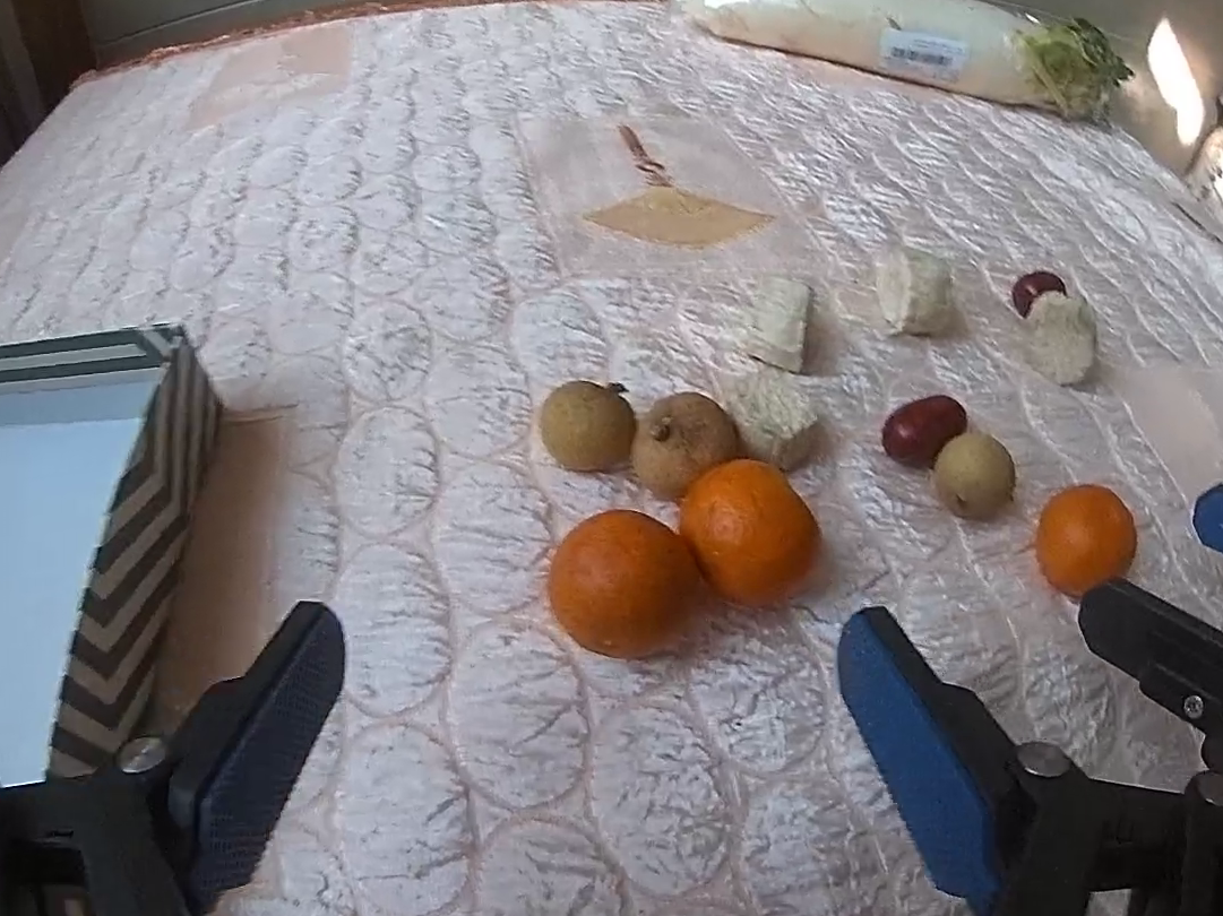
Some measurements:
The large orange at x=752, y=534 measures 0.03m across.
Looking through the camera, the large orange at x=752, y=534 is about 0.15m away.
